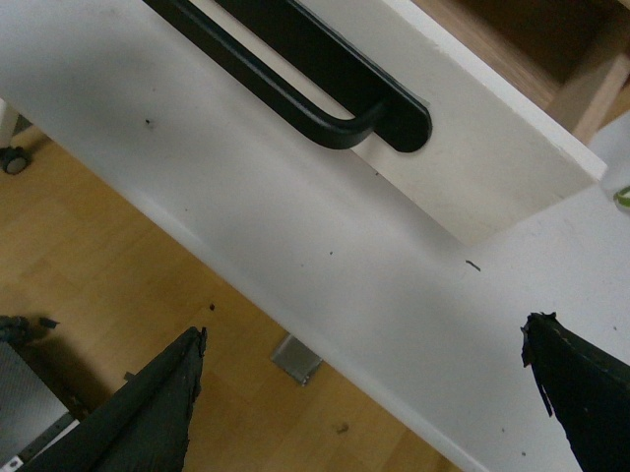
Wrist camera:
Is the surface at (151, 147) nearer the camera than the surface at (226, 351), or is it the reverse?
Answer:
the surface at (151, 147)
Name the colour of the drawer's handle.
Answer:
Black.
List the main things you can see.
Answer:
A drawer with a handle, a white tabletop, a wooden floor, a floor plate, a caster wheel and two gripper fingers.
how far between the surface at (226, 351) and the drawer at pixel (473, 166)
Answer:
96.1 cm
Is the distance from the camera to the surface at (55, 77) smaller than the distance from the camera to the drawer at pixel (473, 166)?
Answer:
no
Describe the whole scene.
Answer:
A white drawer front with a bar handle sticks out over a pale tabletop, with bare wood visible behind the front. Beyond the table's edge is a wooden floor with a metallic-looking plate, a caster wheel and some dark equipment. Two dark gripper fingers reach in from the bottom of the photo.
